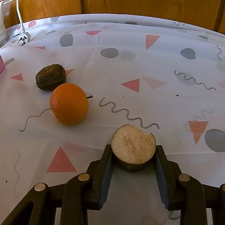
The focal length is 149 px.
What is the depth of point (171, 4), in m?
0.312
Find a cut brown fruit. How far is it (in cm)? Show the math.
Position in the image: (133, 146)
Endpoints: (111, 140), (152, 156)
Span in pixels = √((152 - 111)² + (156 - 140)²) = 44 px
Real span ≈ 3.2 cm
Distance from the camera = focal length × real span / span in pixels = 149 × 3.2 / 44 = 10.8 cm
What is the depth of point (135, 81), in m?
0.191
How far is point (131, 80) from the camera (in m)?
0.191
